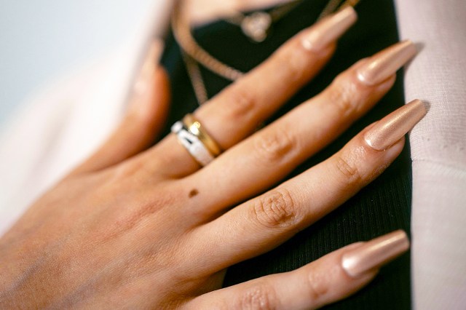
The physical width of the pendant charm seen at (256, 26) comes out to 11 mm.
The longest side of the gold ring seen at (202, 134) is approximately 18 mm.
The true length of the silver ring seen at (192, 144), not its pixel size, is 18 mm.
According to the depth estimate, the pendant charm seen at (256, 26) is 241 mm from the camera.
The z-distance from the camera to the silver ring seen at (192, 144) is 206 mm.
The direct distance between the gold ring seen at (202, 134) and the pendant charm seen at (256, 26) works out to 60 mm.
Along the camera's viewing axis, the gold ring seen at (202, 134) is 207 mm out.
